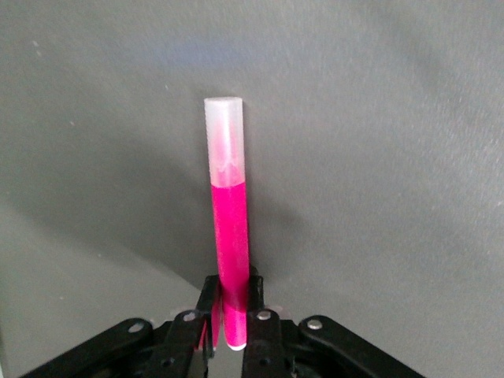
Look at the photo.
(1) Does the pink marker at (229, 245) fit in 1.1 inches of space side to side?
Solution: yes
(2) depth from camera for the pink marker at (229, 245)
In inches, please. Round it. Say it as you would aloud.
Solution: five inches
